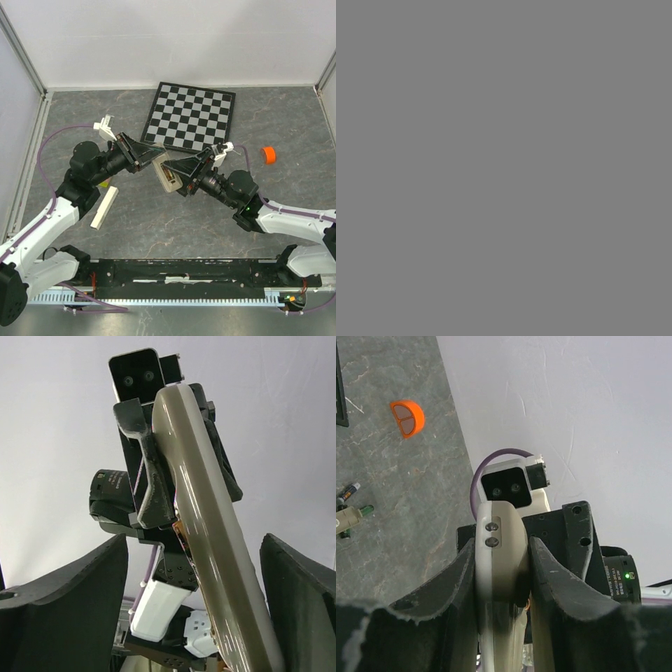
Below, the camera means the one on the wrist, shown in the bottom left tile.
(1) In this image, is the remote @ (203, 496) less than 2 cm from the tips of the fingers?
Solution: No
